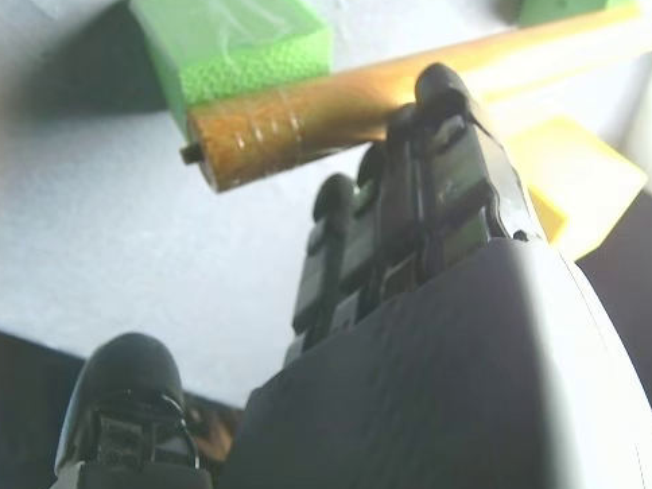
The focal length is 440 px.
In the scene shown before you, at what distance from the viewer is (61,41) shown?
0.18 meters

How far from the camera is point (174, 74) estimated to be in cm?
14.5

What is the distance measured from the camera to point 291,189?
11.65 inches

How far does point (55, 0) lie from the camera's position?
17.4 cm

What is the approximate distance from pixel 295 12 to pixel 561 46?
12.4cm

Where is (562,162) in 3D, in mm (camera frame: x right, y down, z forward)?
(192, -67, 354)

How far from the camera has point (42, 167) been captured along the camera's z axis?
211mm

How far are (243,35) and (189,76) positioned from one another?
25mm

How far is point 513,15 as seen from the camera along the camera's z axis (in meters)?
0.29

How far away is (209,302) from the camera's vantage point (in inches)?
12.92

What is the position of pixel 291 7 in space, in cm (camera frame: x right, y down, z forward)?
(-1.2, -8.7, 16.4)

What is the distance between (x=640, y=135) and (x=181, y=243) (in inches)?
19.24

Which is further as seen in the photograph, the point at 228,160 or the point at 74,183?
the point at 74,183

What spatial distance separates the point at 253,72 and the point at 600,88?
39.2 cm

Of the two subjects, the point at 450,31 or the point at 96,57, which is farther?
the point at 450,31

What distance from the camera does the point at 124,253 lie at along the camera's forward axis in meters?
0.27

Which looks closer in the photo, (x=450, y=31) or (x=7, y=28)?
(x=7, y=28)

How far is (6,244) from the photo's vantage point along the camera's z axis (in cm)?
22.7

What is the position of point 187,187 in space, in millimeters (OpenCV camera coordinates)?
(-78, -32, 257)

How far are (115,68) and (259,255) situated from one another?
0.513 ft

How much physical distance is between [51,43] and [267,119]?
0.11m
